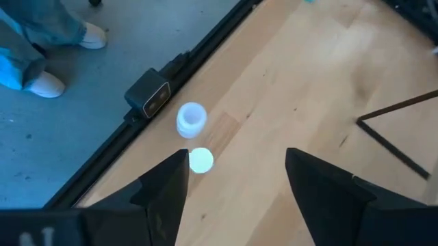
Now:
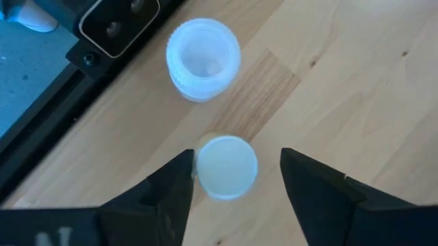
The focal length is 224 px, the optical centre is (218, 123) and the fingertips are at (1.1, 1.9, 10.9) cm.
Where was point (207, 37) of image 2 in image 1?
[192, 110]
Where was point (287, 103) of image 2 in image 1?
[235, 137]
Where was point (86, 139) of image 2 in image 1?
[130, 159]
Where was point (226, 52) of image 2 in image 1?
[200, 114]
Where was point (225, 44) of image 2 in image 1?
[200, 111]
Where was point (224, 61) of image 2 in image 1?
[200, 118]
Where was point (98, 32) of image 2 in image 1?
[147, 107]
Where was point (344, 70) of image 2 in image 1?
[265, 118]
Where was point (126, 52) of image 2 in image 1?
[153, 115]
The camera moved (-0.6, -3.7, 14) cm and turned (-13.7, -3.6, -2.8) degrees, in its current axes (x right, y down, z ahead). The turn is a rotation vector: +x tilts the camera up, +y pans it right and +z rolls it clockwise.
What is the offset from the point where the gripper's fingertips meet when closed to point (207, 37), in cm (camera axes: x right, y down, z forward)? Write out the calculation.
In image 1: (192, 110)
Lens distortion: small
Without the rotation = (192, 110) rotated by (13.7, 3.6, 2.8) degrees = (207, 54)
Parallax in y = 54 - 37 = 17 px
Pixels from centre = 54 - 123 = -69 px
Depth = (focal length * move down - pixels from centre * move ahead) / parallax = (224 * (-3.7) - (-69) * 14) / 17 = (-828.8 - (-966)) / 17 = 137.2 / 17 = 8.1 cm
Right of the camera = (x - centre x) * depth / focal length = (207 - 218) * 8.1 / 224 = -0.4 cm
Down from the camera = (y - centre y) * depth / focal length = (37 - 123) * 8.1 / 224 = -3.1 cm
From the fingertips = (right, down, depth) - fingertips = (-0.4, -3.1, 8.1) - (1.1, 1.9, 10.9) = (-1.5, -5.0, -2.8) cm
Between the fingers? no
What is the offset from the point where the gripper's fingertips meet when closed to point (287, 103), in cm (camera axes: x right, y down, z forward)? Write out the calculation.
In image 1: (235, 137)
Lens distortion: small
Without the rotation = (235, 137) rotated by (13.7, 3.6, 2.8) degrees = (250, 84)
Parallax in x = 250 - 287 = -37 px
Pixels from centre = 250 - 218 = 32 px
Depth = (focal length * move right - pixels from centre * move ahead) / parallax = (224 * (-0.6) - 32 * 14) / (-37) = (-134.4 - 448) / (-37) = -582.4 / (-37) = 15.7 cm
Right of the camera = (x - centre x) * depth / focal length = (287 - 218) * 15.7 / 224 = 4.8 cm
Down from the camera = (y - centre y) * depth / focal length = (103 - 123) * 15.7 / 224 = -1.4 cm
From the fingertips = (right, down, depth) - fingertips = (4.8, -1.4, 15.7) - (1.1, 1.9, 10.9) = (3.7, -3.3, 4.8) cm
Between the fingers? no
